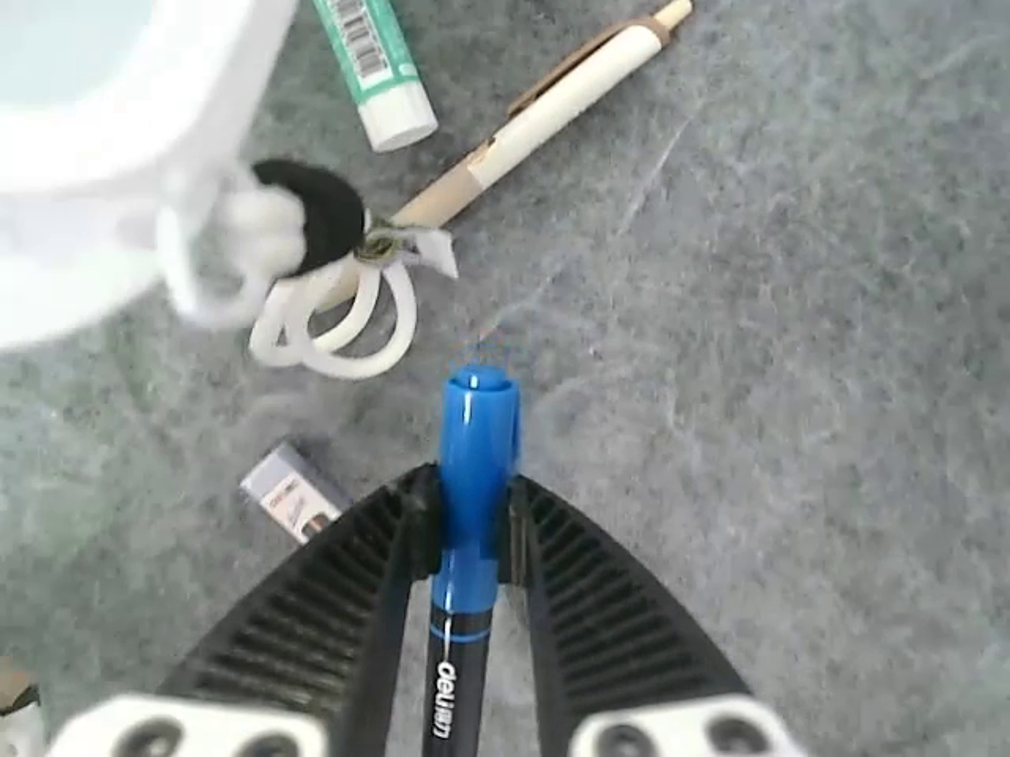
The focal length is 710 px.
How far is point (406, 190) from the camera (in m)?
0.216
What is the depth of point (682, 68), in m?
0.208
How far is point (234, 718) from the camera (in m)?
0.075
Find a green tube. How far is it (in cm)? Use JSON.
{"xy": [370, 65], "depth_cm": 19.7}
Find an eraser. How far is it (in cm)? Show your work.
Location: (294, 489)
Endpoints: (272, 516), (312, 473)
Size in pixels = √((312 − 272)² + (516 − 473)²) = 59 px
Real size ≈ 1.8 cm
Depth = focal length × real size ÷ size in pixels = 710 × 1.8 ÷ 59 = 21.7 cm
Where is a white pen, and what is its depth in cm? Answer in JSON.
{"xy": [546, 117], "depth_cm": 20.2}
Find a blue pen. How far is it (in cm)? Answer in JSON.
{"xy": [477, 420], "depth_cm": 12.7}
